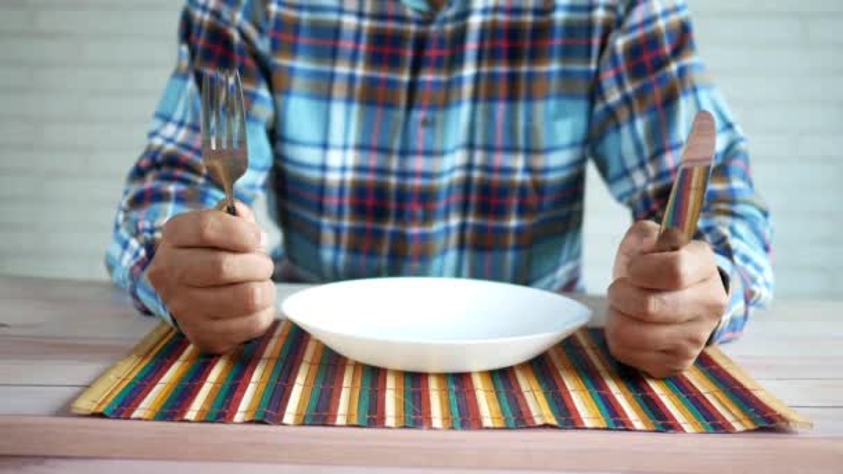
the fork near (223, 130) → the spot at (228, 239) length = 0.09 m
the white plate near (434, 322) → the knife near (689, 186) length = 0.22 m
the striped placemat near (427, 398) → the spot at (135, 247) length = 0.37 m
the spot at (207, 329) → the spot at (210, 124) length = 0.14 m
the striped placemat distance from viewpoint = 0.84 m
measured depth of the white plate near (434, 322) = 0.97 m
